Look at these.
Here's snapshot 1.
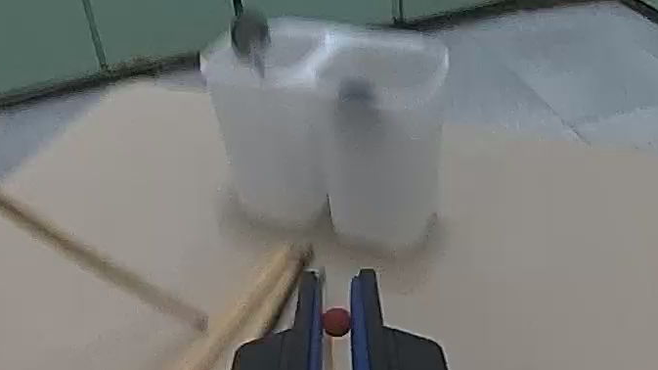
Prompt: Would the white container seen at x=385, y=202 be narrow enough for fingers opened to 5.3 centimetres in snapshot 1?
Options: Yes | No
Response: No

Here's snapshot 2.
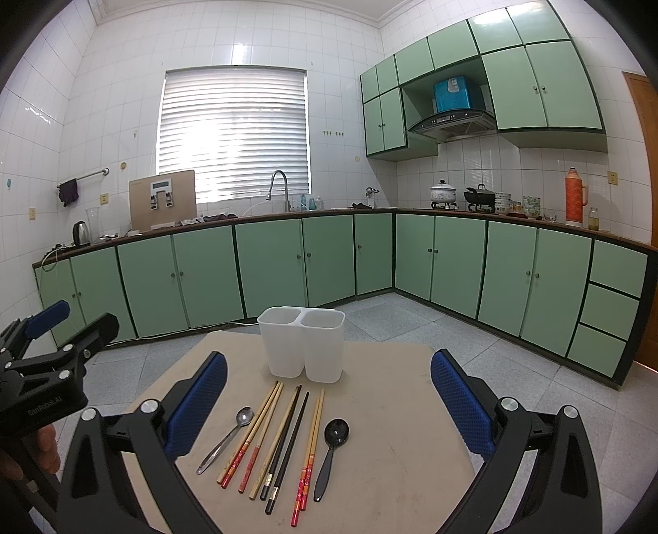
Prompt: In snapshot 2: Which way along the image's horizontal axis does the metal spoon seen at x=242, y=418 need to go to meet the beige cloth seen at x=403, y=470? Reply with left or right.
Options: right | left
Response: right

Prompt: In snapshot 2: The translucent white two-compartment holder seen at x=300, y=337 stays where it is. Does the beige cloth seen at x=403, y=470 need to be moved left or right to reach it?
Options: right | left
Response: left

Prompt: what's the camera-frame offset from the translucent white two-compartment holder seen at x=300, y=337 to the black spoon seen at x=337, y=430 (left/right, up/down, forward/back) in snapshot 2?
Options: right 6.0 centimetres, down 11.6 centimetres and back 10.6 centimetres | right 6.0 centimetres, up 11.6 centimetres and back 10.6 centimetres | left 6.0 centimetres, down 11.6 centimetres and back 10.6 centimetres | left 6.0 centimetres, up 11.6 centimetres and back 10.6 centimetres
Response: right 6.0 centimetres, down 11.6 centimetres and back 10.6 centimetres

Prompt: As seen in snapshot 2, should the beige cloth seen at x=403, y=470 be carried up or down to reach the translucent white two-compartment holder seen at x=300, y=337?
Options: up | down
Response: up

